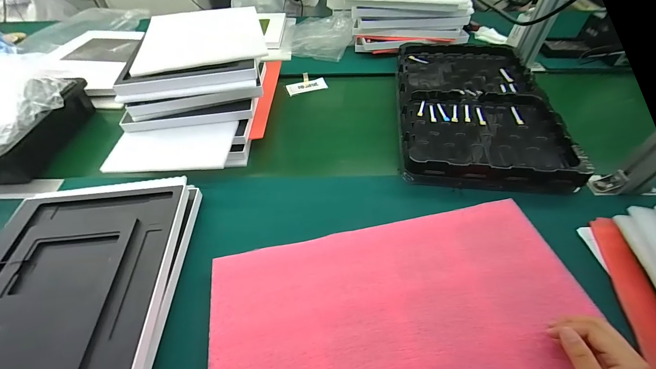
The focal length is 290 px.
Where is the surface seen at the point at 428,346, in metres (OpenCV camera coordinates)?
(0.120, 0.194, 0.343)

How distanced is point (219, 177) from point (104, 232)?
0.213 meters

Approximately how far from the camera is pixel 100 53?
87.1cm

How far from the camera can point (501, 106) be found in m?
0.634

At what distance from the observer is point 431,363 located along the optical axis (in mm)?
332

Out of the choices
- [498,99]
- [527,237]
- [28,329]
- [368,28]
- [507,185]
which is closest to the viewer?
[28,329]

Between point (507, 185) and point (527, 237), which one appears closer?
point (527, 237)

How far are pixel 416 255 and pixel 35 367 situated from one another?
466 millimetres

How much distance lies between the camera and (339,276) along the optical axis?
398 mm

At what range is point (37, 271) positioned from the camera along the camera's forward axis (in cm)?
38.0

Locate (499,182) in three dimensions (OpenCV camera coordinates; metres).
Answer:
(0.296, -0.004, 0.494)

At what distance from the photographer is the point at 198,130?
1.812 ft

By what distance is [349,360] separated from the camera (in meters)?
0.339

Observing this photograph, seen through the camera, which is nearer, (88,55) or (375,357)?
(375,357)

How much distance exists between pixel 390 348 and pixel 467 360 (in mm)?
89

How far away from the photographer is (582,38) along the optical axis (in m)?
0.814

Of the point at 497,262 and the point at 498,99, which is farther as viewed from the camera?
the point at 498,99

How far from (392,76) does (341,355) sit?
0.686 m

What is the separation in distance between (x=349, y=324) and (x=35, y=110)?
0.714m

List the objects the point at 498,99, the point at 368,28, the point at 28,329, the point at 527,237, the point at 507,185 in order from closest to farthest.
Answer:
the point at 28,329
the point at 527,237
the point at 507,185
the point at 498,99
the point at 368,28

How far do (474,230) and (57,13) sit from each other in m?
1.747

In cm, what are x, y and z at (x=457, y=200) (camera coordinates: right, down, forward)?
(23.7, 2.9, 52.3)

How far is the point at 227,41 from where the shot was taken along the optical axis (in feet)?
1.877
